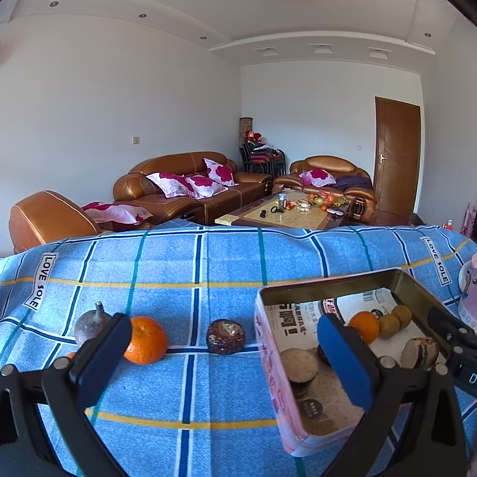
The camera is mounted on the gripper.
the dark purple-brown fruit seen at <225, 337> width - 3.5 centimeters
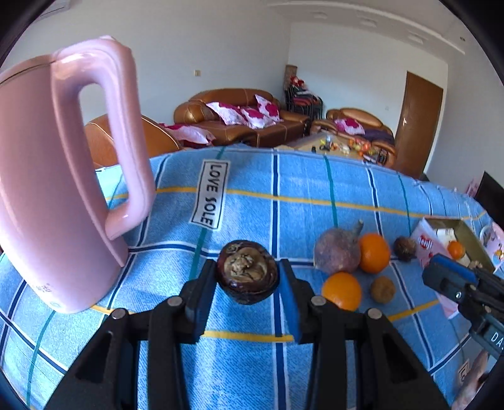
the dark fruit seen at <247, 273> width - 3.4 centimeters
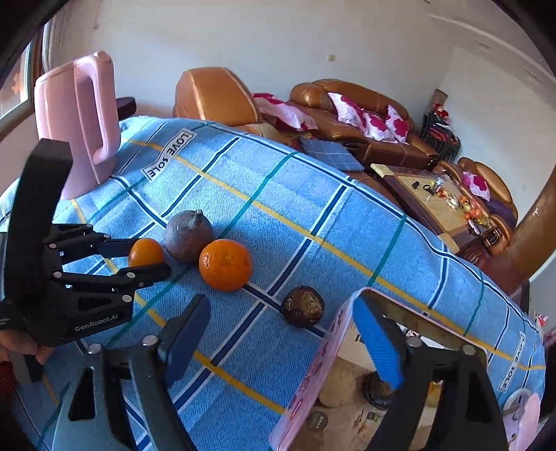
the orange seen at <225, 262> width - 4.6 centimeters
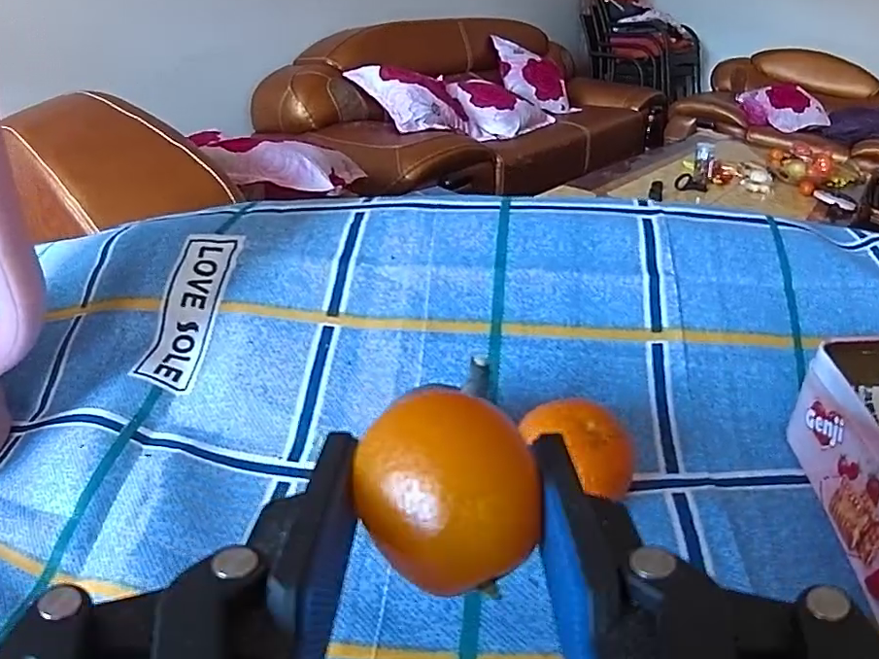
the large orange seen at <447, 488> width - 3.2 centimeters
